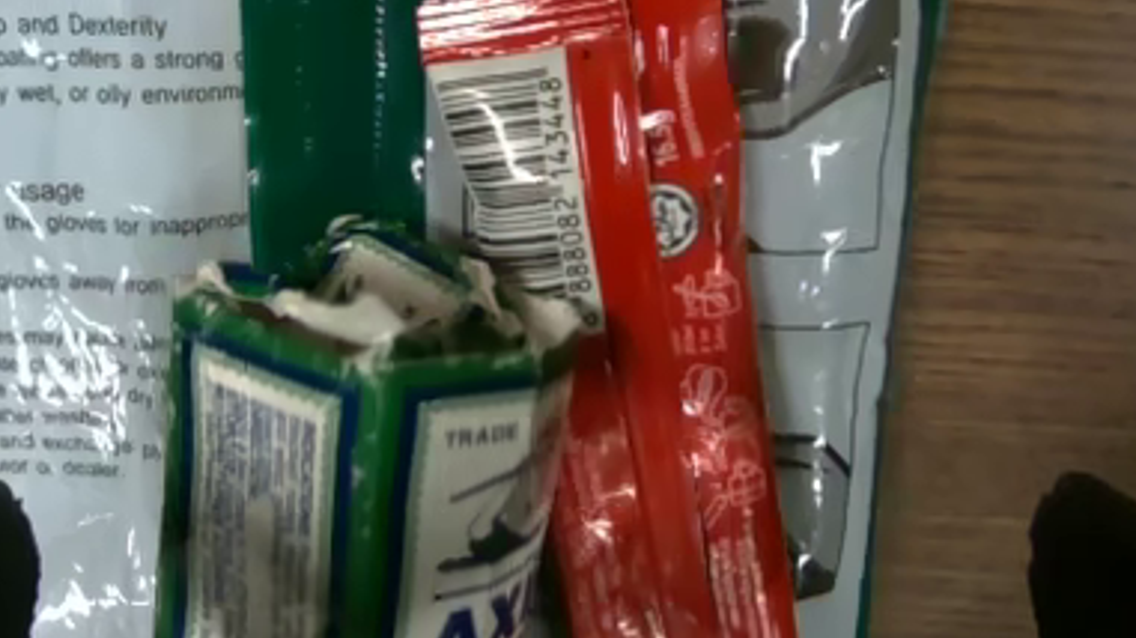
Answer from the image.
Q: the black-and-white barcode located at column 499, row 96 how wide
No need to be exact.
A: 13 mm
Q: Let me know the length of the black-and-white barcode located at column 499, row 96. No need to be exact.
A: 26 mm
